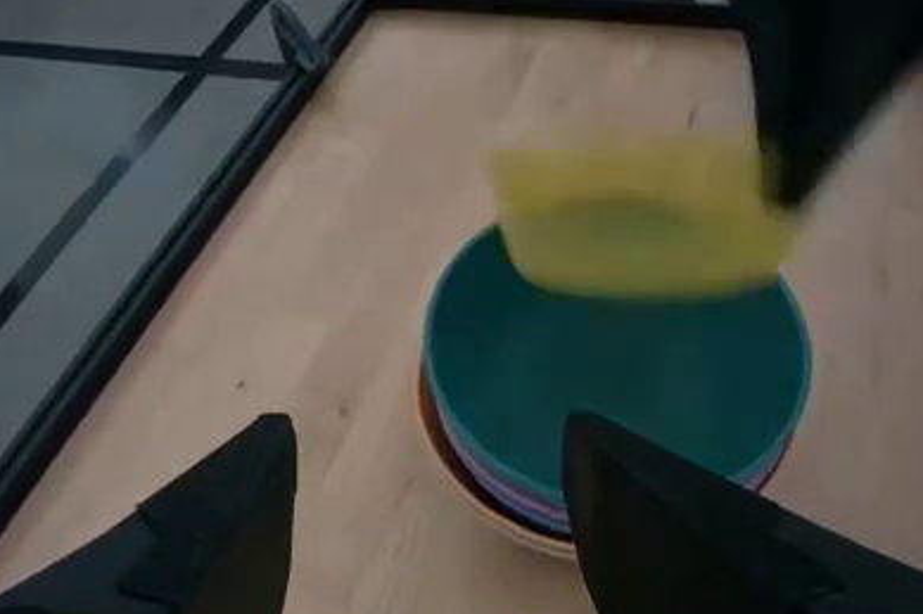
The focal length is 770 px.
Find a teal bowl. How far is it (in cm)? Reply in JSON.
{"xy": [689, 368], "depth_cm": 34.7}
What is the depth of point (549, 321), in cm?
37.0
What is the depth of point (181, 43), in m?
2.195
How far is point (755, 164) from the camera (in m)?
0.240
